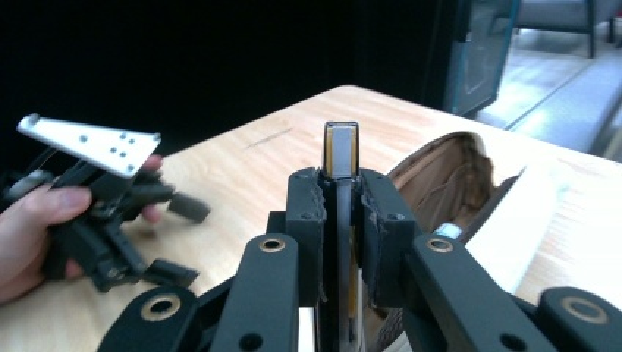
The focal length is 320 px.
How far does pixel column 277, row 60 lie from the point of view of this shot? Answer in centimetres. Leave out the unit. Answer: 102.3
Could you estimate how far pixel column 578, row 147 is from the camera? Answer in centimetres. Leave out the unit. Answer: 146.6
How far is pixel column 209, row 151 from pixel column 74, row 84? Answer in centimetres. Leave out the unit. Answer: 42.2
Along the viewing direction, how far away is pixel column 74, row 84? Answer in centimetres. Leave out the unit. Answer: 66.5
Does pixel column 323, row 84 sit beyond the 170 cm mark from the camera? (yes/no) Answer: no
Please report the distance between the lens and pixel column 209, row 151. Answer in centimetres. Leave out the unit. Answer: 47.9
